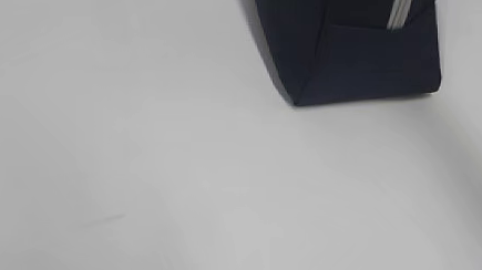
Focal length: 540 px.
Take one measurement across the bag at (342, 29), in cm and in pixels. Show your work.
Real size ≈ 15.3 cm
Edge pixels: (264, 29), (437, 29)
Size in pixels = 437 − 264 = 173 px
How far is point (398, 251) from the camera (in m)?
0.404
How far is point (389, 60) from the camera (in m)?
0.441
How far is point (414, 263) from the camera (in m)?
0.399
